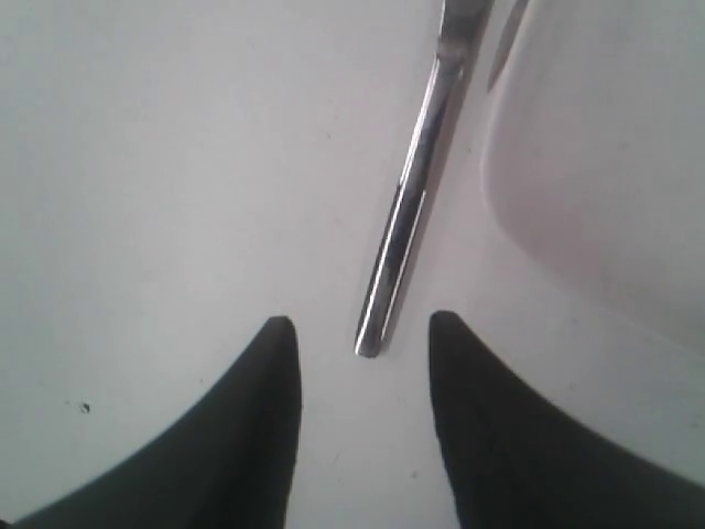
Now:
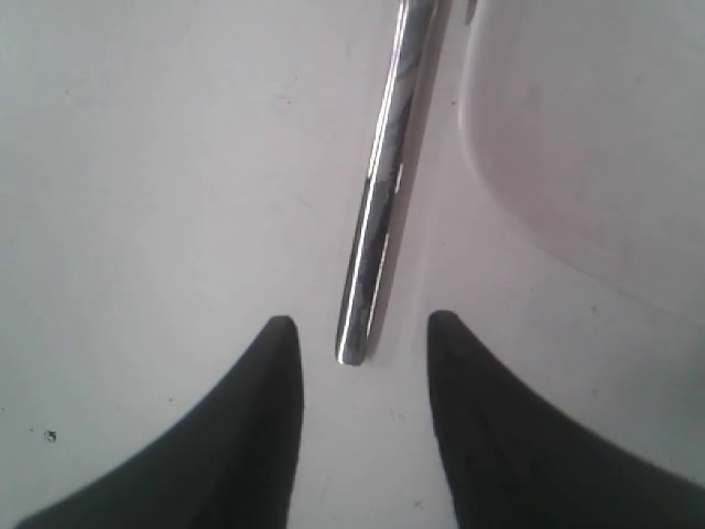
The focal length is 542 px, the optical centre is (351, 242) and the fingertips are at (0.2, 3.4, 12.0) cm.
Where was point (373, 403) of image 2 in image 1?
[384, 390]
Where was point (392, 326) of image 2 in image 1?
[405, 324]
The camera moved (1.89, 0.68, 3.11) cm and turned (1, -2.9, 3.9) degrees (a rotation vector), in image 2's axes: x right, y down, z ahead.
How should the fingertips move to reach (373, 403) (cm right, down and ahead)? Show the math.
Match in image 1: (384, 390)
Lens distortion: small
Corrected for the turn = (384, 390) rotated by (-1, 2.9, -3.9) degrees = (422, 397)
Disparity in x = 422 - 373 = 49 px
Pixels from centre = 422 - 351 = 71 px
Depth = (focal length × move right - pixels from centre × move ahead) / disparity = (542 × 1.89 - 71 × 3.11) / 49 = (1024.38 - 220.81) / 49 = 803.57 / 49 = 16.4 cm
Right of the camera = (x - centre x) × depth / focal length = (373 - 351) × 16.4 / 542 = 0.7 cm
Down from the camera = (y - centre y) × depth / focal length = (403 - 242) × 16.4 / 542 = 4.9 cm
From the fingertips = (right, down, depth) - fingertips = (0.7, 4.9, 16.4) - (0.2, 3.4, 12.0) = (0.5, 1.5, 4.4) cm
Between the fingers? no
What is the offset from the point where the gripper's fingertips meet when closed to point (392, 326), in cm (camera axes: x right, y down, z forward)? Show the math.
Match in image 1: (405, 324)
Lens distortion: small
Corrected for the turn = (405, 324) rotated by (-1, 2.9, -3.9) degrees = (439, 329)
Disparity in x = 439 - 392 = 47 px
Pixels from centre = 439 - 351 = 88 px
Depth = (focal length × move right - pixels from centre × move ahead) / disparity = (542 × 1.89 - 88 × 3.11) / 47 = (1024.38 - 273.68) / 47 = 750.7 / 47 = 16.0 cm
Right of the camera = (x - centre x) × depth / focal length = (392 - 351) × 16.0 / 542 = 1.2 cm
Down from the camera = (y - centre y) × depth / focal length = (326 - 242) × 16.0 / 542 = 2.5 cm
From the fingertips = (right, down, depth) - fingertips = (1.2, 2.5, 16.0) - (0.2, 3.4, 12.0) = (1.0, -0.9, 4.0) cm
Between the fingers? no
